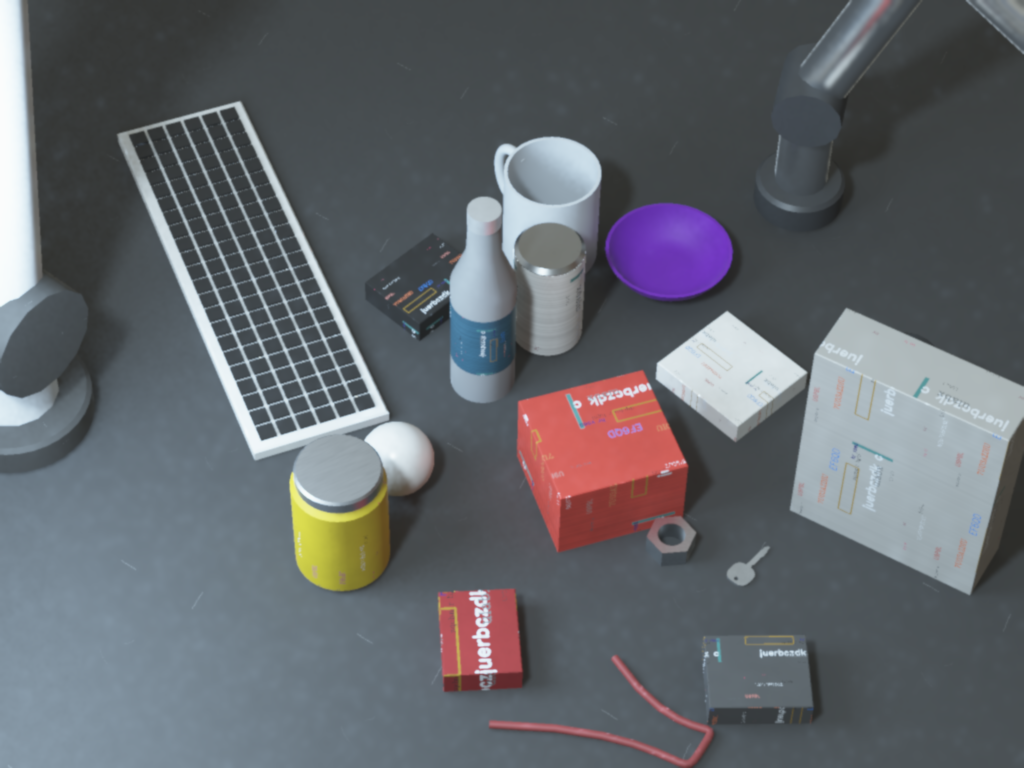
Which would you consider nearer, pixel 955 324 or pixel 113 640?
pixel 113 640

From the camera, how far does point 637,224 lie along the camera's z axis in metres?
2.64

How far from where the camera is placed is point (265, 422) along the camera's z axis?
248.5 centimetres

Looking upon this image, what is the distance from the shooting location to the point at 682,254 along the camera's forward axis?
2638mm

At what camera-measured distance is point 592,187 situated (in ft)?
8.53

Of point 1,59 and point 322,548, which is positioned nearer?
point 1,59

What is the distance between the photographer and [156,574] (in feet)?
7.86

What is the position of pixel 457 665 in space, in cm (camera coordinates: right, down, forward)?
(-4.6, 23.9, 230.7)

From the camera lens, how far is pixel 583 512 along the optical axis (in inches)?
93.71

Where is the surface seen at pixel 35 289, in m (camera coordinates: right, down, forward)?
(-0.411, -0.081, 2.341)

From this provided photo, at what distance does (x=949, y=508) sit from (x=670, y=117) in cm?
61.7

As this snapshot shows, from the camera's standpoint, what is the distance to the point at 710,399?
8.195 feet

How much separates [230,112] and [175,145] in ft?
0.23

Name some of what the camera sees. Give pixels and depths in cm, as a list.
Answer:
- jar (340, 512): 229.6 cm

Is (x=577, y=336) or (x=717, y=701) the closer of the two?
(x=717, y=701)

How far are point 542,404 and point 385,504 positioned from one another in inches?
7.20

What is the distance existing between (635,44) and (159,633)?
85.9cm

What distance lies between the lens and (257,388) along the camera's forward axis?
251.2cm
